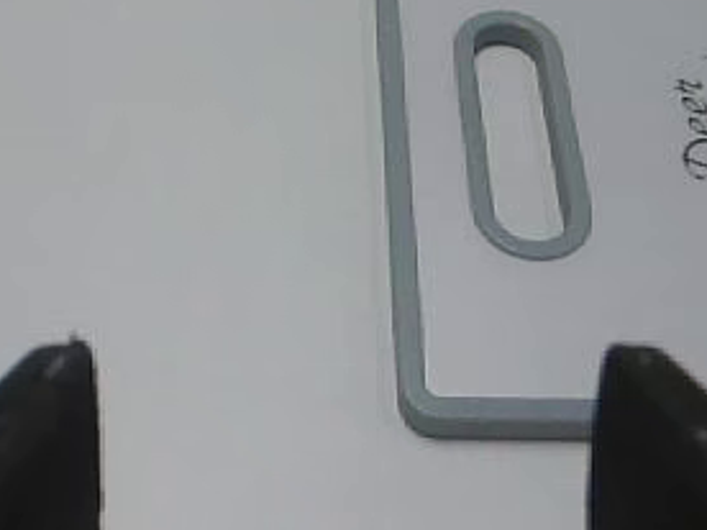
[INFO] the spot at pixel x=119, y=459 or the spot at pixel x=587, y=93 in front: the spot at pixel x=119, y=459
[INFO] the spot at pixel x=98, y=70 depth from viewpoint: 46 centimetres
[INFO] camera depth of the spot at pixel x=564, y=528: 37 centimetres
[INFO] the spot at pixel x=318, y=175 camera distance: 44 centimetres
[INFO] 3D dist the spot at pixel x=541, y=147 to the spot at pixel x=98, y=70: 16 centimetres
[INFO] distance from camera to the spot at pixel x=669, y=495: 10 centimetres
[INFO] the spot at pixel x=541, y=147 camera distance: 44 centimetres
